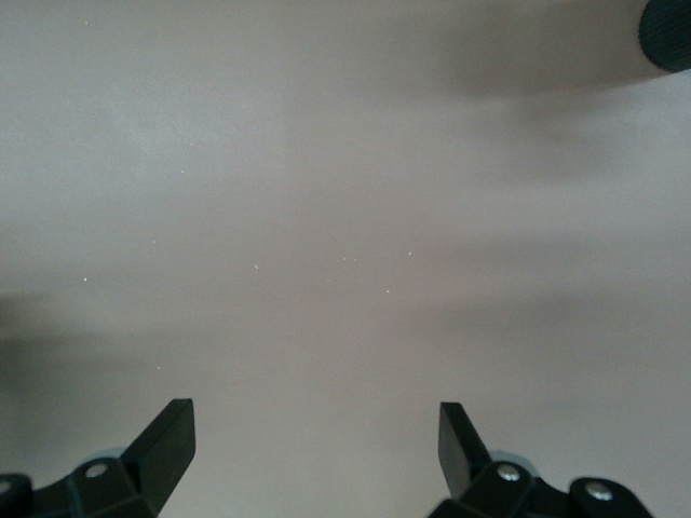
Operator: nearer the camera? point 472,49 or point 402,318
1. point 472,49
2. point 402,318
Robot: 1. point 472,49
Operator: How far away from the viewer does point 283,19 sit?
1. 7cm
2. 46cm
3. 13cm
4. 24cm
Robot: 2. 46cm
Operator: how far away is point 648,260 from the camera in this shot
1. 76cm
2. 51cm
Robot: 2. 51cm
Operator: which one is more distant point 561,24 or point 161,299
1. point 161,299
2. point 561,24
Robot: 1. point 161,299
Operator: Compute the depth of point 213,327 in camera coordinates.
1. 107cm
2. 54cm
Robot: 2. 54cm
